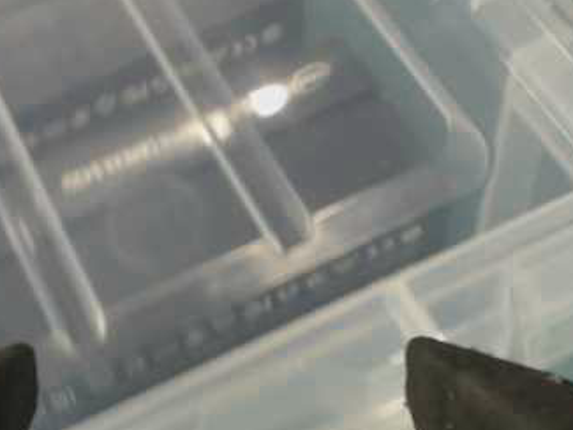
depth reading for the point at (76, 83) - 28.6cm
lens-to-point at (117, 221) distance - 26.3cm
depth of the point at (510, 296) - 19.7cm
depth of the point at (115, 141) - 27.5cm
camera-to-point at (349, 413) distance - 18.7cm
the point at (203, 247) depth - 25.8cm
